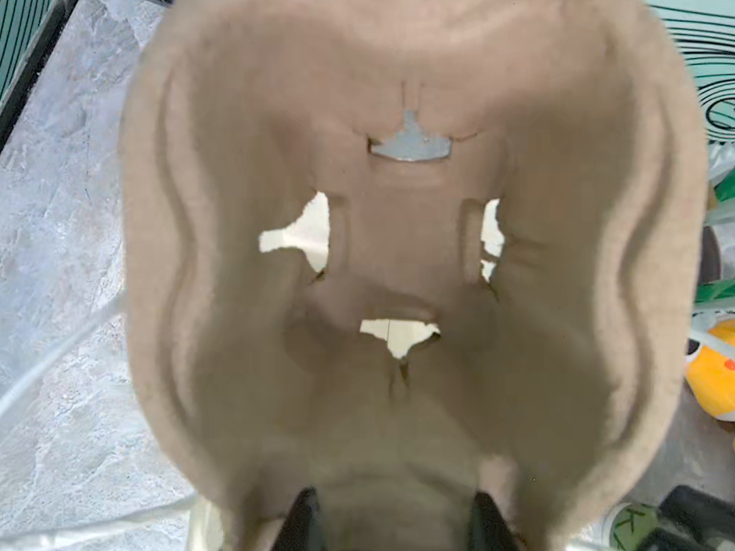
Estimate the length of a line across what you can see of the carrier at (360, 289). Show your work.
True size ≈ 10.2 cm
Opposite edges: (126, 289), (694, 289)
Size in pixels = 694 - 126 = 568 px
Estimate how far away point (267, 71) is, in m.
0.09
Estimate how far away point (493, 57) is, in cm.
9.1
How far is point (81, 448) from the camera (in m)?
0.38
